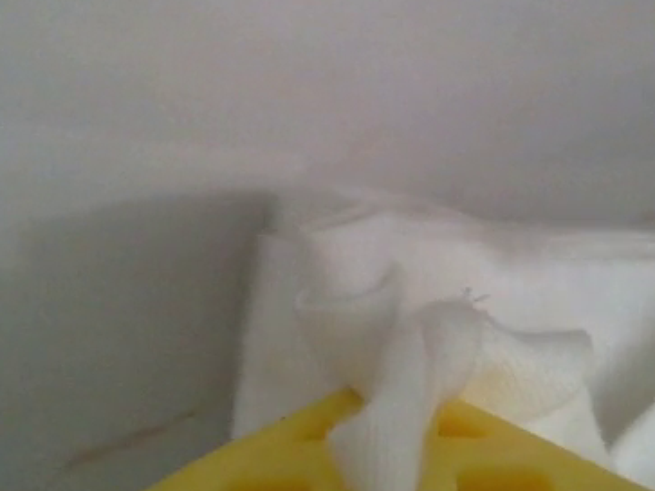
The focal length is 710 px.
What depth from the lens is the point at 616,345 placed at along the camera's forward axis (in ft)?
0.489

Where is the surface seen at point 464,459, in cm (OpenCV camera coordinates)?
(1.4, 2.2, 7.6)

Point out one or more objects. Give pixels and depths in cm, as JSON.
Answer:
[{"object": "white cloth", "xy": [524, 298], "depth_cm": 13.8}]

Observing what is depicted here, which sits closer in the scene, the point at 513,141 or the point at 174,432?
the point at 174,432

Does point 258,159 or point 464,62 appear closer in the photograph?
point 258,159

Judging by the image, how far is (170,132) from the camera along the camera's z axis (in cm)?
13.4

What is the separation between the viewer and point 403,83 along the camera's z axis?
0.172m

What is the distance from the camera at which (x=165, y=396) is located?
0.135 meters

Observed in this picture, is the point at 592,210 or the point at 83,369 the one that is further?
the point at 592,210

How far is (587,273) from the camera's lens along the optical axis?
14.6 cm

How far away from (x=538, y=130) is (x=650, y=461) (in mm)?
102

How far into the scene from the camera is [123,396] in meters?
0.130

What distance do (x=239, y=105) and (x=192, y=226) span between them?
0.086 ft

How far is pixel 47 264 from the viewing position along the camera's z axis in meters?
0.121

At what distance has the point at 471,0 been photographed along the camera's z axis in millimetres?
189

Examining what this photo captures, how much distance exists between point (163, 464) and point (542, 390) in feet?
0.235

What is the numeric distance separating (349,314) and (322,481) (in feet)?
0.095

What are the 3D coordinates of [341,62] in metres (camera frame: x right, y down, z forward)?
(0.003, -0.042, 0.160)
